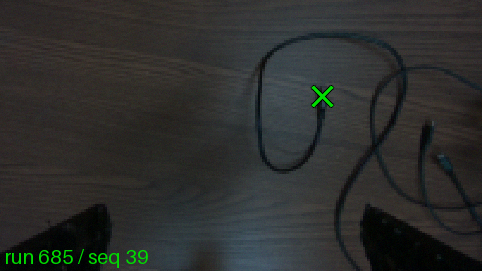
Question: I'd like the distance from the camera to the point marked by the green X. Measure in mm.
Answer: 333mm.

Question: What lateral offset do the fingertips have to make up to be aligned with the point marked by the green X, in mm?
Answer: Right by 108mm.

